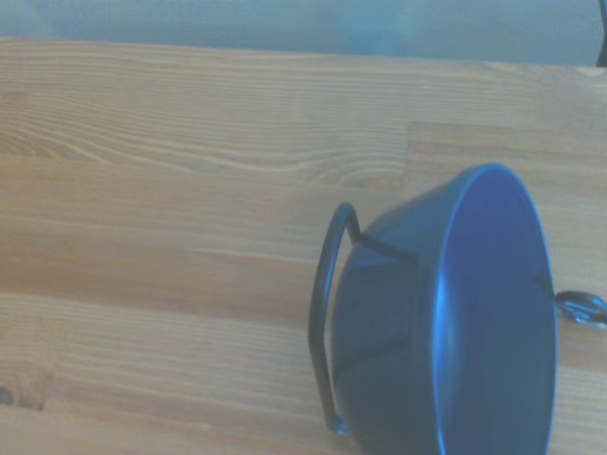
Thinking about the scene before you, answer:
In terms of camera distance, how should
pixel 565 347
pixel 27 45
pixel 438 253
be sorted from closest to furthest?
pixel 438 253 → pixel 565 347 → pixel 27 45

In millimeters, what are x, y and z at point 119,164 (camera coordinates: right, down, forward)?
(-105, -38, 337)

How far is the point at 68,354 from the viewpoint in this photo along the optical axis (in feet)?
0.985

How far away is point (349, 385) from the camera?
0.188m

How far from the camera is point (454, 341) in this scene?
27.7cm

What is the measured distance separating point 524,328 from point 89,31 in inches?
27.84

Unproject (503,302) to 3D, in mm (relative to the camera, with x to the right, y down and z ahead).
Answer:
(92, 33, 270)

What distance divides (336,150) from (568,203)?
12.2 cm

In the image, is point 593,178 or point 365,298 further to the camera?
point 593,178

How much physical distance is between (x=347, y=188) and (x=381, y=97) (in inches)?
2.33

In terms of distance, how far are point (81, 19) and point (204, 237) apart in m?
0.572

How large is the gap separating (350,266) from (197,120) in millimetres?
176

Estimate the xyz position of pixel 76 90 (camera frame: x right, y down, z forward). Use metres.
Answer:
(-0.138, -0.086, 0.359)

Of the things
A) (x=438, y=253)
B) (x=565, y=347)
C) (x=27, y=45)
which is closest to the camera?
(x=438, y=253)

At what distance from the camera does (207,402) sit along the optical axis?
28.3 centimetres

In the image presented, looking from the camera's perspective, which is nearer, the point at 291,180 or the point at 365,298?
the point at 365,298

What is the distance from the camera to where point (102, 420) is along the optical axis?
0.286 metres

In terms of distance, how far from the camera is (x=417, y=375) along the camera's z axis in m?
0.165

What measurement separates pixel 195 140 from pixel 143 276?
0.275 ft

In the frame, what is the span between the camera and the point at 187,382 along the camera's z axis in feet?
0.943

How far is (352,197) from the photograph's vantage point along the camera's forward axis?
312 millimetres

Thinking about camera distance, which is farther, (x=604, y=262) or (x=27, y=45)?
(x=27, y=45)

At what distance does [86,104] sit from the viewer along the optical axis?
355 mm
